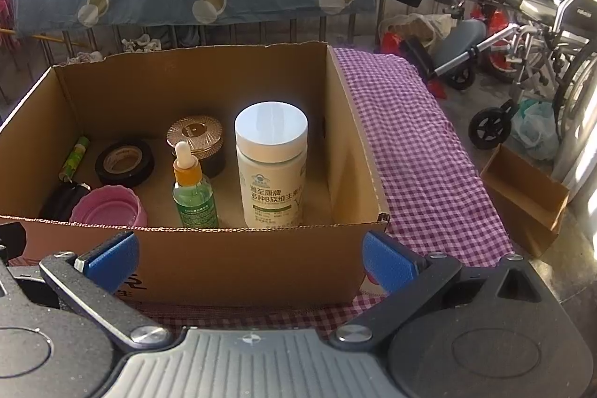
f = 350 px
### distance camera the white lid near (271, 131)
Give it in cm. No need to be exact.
approx. 23 centimeters

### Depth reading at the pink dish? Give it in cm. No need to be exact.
approx. 30 centimeters

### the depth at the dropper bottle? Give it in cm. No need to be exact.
approx. 25 centimeters

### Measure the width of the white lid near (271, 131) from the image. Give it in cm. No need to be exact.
approx. 5 centimeters

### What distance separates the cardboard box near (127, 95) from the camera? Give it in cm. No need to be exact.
approx. 35 centimeters

